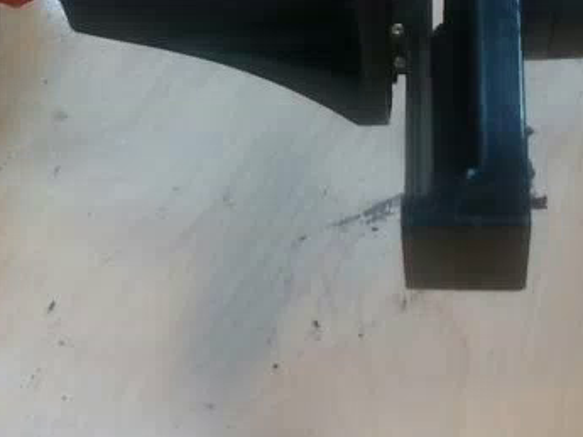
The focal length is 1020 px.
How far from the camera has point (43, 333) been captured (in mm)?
316

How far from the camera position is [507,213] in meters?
0.140

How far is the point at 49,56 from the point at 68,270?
10.3 cm

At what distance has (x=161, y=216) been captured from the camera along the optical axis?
13.88 inches

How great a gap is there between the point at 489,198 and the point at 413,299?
209 millimetres

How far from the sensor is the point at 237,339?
1.071 feet

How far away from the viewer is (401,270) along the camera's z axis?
0.355 meters

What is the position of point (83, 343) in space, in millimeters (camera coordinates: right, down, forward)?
(-64, 39, 316)

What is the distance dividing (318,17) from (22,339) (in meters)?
0.173

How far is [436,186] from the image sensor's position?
147mm

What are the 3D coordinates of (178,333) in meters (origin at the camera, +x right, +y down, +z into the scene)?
(-0.036, 0.036, 0.324)

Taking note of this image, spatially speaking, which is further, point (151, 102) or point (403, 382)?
point (151, 102)

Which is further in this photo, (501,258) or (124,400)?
(124,400)

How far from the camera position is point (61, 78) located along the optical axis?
387 millimetres

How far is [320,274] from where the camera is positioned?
349mm

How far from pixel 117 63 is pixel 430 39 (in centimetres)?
24.7

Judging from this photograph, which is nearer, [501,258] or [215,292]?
[501,258]
